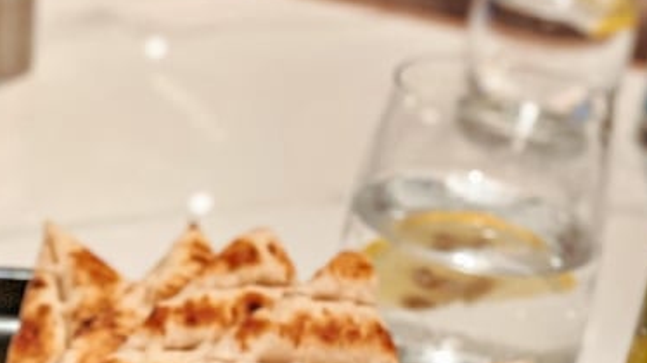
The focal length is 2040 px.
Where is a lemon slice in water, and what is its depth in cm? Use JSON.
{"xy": [455, 248], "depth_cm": 58.0}
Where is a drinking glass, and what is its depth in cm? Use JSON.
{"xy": [483, 220], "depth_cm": 59.1}
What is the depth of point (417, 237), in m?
0.584
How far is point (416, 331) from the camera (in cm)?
58.2
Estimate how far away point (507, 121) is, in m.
0.684
